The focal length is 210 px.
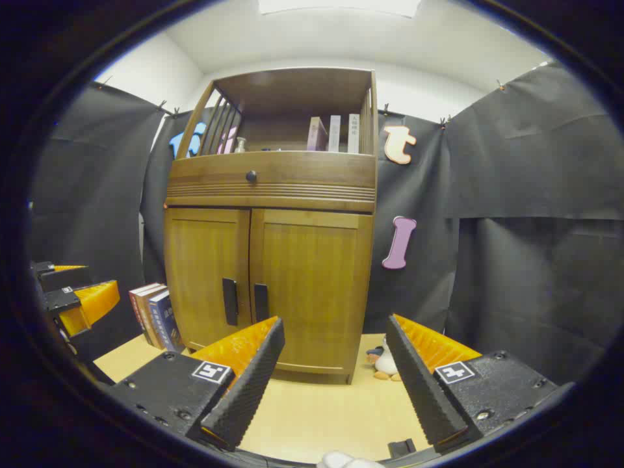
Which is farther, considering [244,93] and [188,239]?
[244,93]

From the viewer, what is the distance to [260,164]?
1.514 ft

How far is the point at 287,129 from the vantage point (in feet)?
2.722

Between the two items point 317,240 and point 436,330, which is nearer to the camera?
point 317,240

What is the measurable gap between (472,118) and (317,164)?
3.352 ft

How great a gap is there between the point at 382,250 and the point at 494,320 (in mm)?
693

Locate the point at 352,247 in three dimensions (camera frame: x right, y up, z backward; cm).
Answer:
(8.9, -3.5, -44.7)

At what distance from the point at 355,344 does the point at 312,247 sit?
317 mm

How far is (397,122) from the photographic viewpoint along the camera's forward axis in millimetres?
1006

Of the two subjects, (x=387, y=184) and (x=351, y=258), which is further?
(x=387, y=184)

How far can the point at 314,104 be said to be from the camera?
724mm

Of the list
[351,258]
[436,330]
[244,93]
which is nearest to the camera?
[351,258]

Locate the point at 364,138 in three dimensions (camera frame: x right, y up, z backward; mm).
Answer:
(154, 336, -559)

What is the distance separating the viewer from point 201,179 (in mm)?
469

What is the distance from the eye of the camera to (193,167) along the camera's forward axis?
46.6cm

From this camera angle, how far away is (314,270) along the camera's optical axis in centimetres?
46.1

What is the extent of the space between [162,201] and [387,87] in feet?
5.323

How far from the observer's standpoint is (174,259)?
487mm

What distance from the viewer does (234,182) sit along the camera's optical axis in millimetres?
467

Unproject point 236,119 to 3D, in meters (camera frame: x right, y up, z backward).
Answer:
(-0.373, 0.605, -0.791)

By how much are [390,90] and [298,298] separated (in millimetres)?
1484

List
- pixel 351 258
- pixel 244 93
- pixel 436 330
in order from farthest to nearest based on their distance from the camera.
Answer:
pixel 436 330 > pixel 244 93 > pixel 351 258

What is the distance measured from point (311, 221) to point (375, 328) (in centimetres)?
94.3
